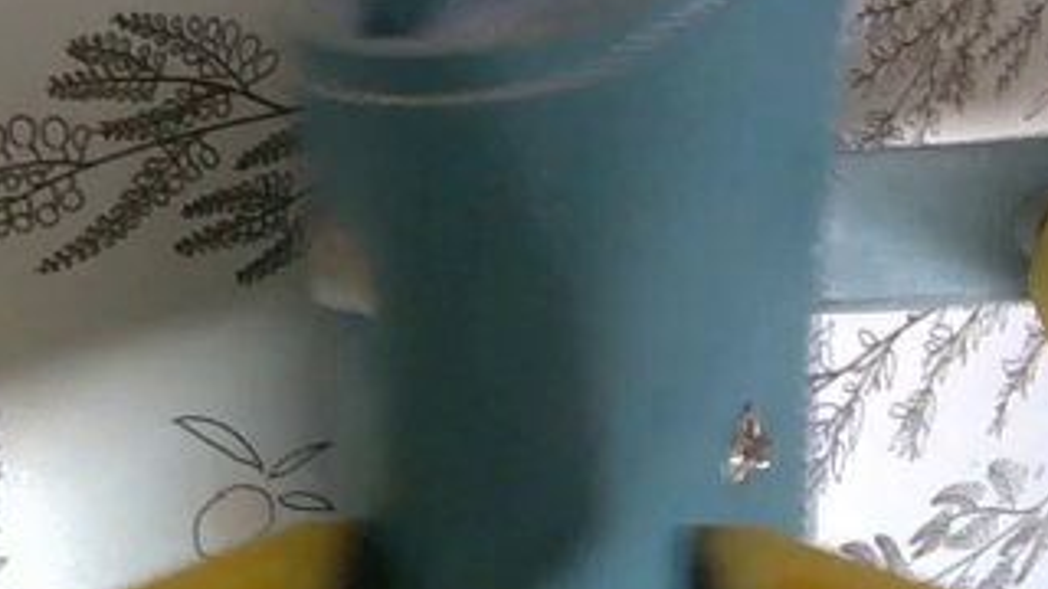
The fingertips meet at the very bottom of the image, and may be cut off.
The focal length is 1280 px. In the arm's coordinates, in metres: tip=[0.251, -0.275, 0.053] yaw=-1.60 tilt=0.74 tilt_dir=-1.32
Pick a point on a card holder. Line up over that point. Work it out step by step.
Card holder: pixel (542, 361)
Going straight down, the gripper lands at: (256, 402)
Offset right in the image ~ -0.006 m (measured in the arm's xy plane; from this camera angle, the point appears right of the landing spot)
Offset up in the image ~ 0.023 m
Image right, in the arm's axes = (cos(yaw), sin(yaw)) = (cos(-1.60), sin(-1.60)) = (-0.029, -1.000)
Image up, in the arm's axes = (-sin(yaw), cos(yaw)) = (1.000, -0.029)
Move = offset right * image right + offset up * image up = -0.006 * (-0.029, -1.000) + 0.023 * (1.000, -0.029) = (0.023, 0.005) m
Target = tip + move = (0.251, -0.275) + (0.023, 0.005) = (0.274, -0.270) m
Distance to move = sqrt(0.023**2 + 0.005**2) = 0.024 m
Lined up already (within 0.02 m)? 0.024 >= 0.02, so no
